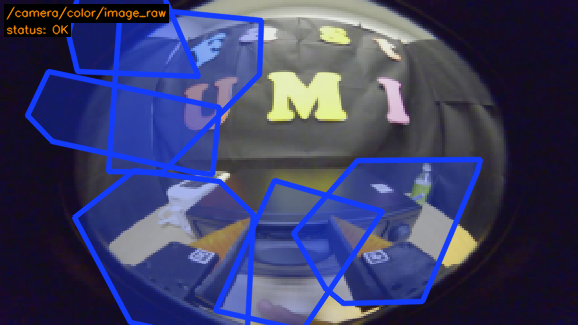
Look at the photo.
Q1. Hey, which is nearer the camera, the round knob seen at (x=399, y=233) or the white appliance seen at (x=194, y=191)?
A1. The round knob

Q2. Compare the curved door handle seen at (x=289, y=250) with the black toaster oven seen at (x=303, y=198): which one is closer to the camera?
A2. The curved door handle

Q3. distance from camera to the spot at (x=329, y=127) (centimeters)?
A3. About 56.8 cm

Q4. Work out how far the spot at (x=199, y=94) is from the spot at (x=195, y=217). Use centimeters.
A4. About 71.7 cm

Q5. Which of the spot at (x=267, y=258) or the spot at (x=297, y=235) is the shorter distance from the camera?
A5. The spot at (x=267, y=258)

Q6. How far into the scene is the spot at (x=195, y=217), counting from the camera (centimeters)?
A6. About 13.5 cm

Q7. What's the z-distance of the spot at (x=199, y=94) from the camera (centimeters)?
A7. About 52.9 cm

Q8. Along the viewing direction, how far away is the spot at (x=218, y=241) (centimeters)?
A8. About 8.7 cm

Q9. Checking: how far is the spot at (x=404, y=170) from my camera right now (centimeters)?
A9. About 58.6 cm

